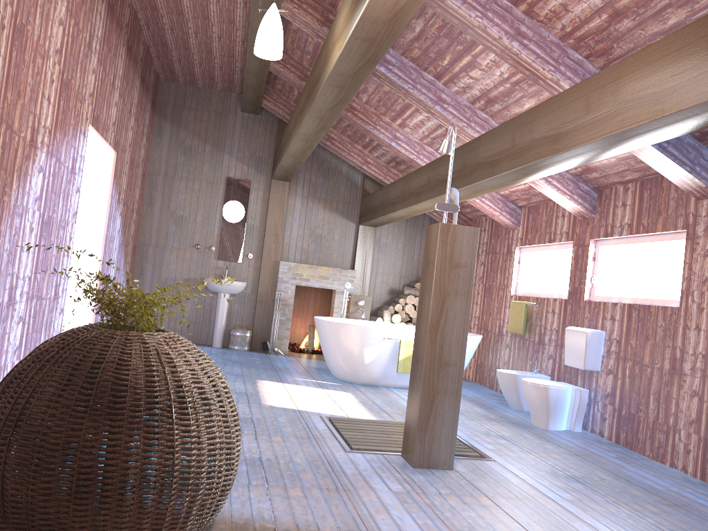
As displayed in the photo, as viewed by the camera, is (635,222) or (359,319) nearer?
(635,222)

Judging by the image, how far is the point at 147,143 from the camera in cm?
828

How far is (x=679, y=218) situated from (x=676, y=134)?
72.1 inches

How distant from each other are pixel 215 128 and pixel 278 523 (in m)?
7.10

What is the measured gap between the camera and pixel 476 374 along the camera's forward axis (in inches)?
315

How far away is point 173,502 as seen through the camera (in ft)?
6.83

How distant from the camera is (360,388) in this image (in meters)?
6.37

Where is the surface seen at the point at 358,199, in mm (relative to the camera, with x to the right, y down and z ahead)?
(67, -991, 9205)

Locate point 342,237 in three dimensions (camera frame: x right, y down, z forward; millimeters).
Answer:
(-170, -418, 9145)

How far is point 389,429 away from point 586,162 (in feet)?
7.65

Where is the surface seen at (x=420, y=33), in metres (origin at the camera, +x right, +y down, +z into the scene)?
(0.53, -1.86, 4.93)

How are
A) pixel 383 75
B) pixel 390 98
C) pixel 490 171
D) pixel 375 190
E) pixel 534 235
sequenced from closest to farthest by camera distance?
1. pixel 490 171
2. pixel 383 75
3. pixel 390 98
4. pixel 534 235
5. pixel 375 190

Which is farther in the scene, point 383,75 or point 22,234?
point 383,75

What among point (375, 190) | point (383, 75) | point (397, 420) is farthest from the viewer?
point (375, 190)

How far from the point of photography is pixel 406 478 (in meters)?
3.43

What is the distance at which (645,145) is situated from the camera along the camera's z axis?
3.34m

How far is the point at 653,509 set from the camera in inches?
133

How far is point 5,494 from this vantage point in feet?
6.47

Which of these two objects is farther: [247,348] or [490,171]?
[247,348]

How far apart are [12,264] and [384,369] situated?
3.85 metres

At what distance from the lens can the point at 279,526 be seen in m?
2.55

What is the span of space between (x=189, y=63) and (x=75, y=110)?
11.2 ft

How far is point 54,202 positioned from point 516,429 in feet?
13.3
